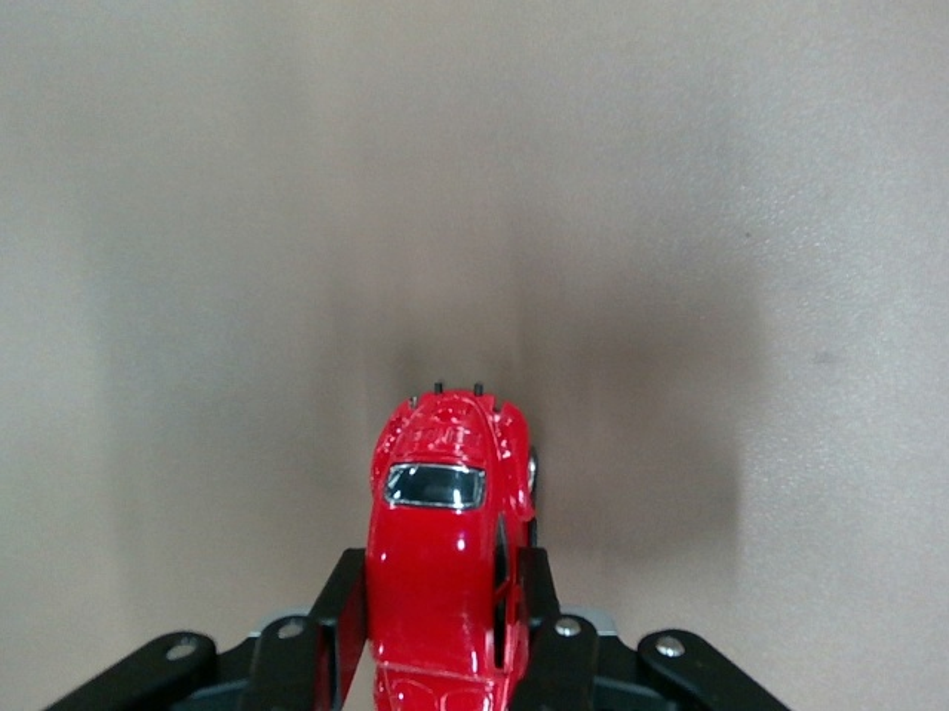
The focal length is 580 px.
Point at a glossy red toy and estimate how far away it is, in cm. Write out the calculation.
Pixel: (452, 459)
Edges: (368, 546), (516, 550)
Apparent size = sqrt((516 - 368)^2 + (550 - 546)^2) = 148 px
Real size ≈ 3.8 cm
Depth = focal length * real size / apparent size = 580 * 3.8 / 148 = 14.9 cm
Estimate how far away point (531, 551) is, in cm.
15.7
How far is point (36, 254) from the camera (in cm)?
21.9
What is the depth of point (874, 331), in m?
0.138
